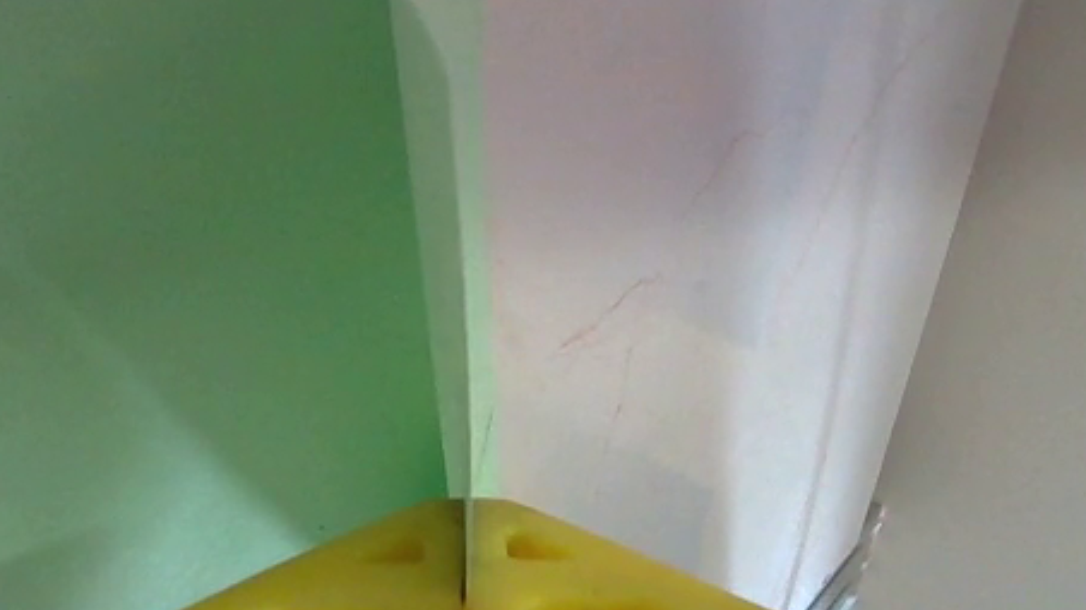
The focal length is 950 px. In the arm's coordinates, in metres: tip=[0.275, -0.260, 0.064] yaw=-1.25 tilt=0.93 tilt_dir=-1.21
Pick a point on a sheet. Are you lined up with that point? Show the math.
Sheet: pixel (116, 272)
Going straight down, the gripper lands at: (164, 384)
Error right in the image ~ -0.003 m
Error up in the image ~ 0.018 m
Image right, in the arm's axes = (cos(yaw), sin(yaw)) = (cos(-1.25), sin(-1.25)) = (0.315, -0.949)
Image up, in the arm's axes = (-sin(yaw), cos(yaw)) = (0.949, 0.315)
Move = error right * image right + error up * image up = -0.003 * (0.315, -0.949) + 0.018 * (0.949, 0.315) = (0.016, 0.009) m
Goal = tip + move = (0.275, -0.260) + (0.016, 0.009) = (0.291, -0.251) m
Length of the move = sqrt(0.016**2 + 0.009**2) = 0.018 m
Lined up (within 0.02 m)? 0.018 < 0.02, so yes
